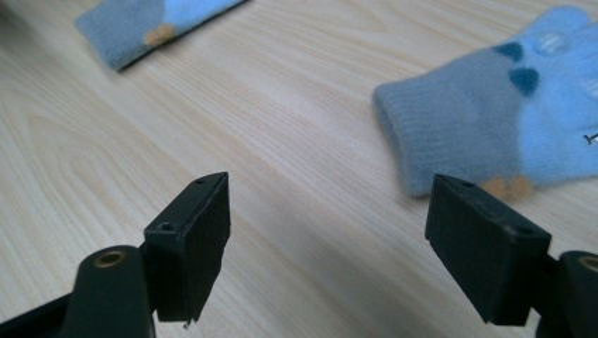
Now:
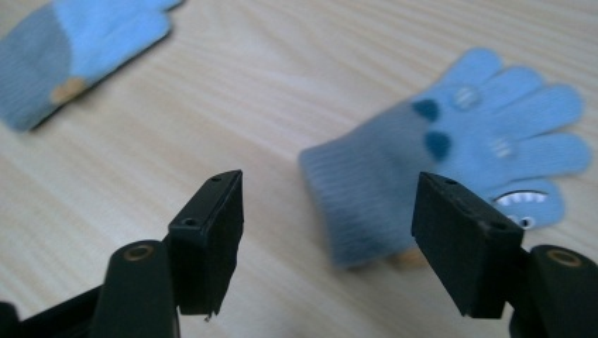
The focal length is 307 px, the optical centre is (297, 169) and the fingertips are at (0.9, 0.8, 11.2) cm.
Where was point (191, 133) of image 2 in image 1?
[265, 76]
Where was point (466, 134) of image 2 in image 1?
[554, 75]
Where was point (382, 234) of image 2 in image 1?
[463, 159]
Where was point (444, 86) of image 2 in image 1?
[528, 35]
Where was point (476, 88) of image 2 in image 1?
[563, 34]
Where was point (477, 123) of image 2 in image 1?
[565, 66]
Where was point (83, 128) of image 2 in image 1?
[166, 71]
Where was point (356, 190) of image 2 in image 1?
[435, 118]
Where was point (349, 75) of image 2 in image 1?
[424, 31]
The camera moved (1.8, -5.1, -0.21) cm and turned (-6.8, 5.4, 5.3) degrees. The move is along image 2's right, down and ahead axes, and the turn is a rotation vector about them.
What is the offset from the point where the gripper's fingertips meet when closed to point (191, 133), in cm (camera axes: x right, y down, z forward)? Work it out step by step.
In image 1: (265, 76)
Lens distortion: small
Corrected for the turn = (265, 76) rotated by (6.8, -5.4, -5.3) degrees = (222, 38)
Shift in y = 38 - 133 = -95 px
Pixels from centre = 38 - 169 = -131 px
Depth = (focal length · move down - pixels from centre · move ahead) / shift = (307 · (-5.1) - (-131) · (-0.21)) / (-95) = (-1565.7 - 27.51) / (-95) = -1593.21 / (-95) = 16.8 cm
Right of the camera = (x - centre x) · depth / focal length = (191 - 297) · 16.8 / 307 = -5.8 cm
Down from the camera = (y - centre y) · depth / focal length = (133 - 169) · 16.8 / 307 = -2.0 cm
From the fingertips = (right, down, depth) - fingertips = (-5.8, -2.0, 16.8) - (0.9, 0.8, 11.2) = (-6.7, -2.8, 5.6) cm
Would closing now pinch that exact spot? no
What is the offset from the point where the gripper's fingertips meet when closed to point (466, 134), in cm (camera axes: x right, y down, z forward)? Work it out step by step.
In image 1: (554, 75)
Lens distortion: small
Corrected for the turn = (554, 75) rotated by (6.8, -5.4, -5.3) degrees = (508, 20)
Shift in y = 20 - 134 = -114 px
Pixels from centre = 20 - 169 = -149 px
Depth = (focal length · move down - pixels from centre · move ahead) / shift = (307 · (-5.1) - (-149) · (-0.21)) / (-114) = (-1565.7 - 31.29) / (-114) = -1596.99 / (-114) = 14.0 cm
Right of the camera = (x - centre x) · depth / focal length = (466 - 297) · 14.0 / 307 = 7.7 cm
Down from the camera = (y - centre y) · depth / focal length = (134 - 169) · 14.0 / 307 = -1.6 cm
From the fingertips = (right, down, depth) - fingertips = (7.7, -1.6, 14.0) - (0.9, 0.8, 11.2) = (6.8, -2.4, 2.8) cm
Would closing now pinch that exact spot? no
